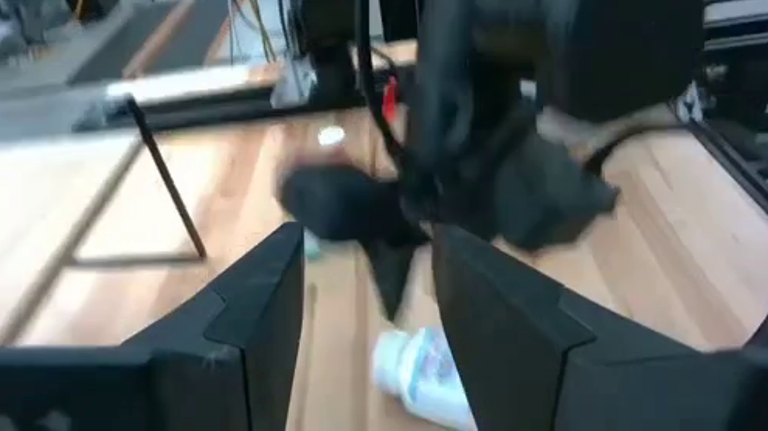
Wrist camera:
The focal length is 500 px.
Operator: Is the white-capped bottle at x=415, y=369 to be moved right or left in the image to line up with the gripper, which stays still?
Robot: left
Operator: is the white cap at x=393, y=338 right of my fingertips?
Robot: yes
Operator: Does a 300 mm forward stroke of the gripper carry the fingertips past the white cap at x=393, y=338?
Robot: yes
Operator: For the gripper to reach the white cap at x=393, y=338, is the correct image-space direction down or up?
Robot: down
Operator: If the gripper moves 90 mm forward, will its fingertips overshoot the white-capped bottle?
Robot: no
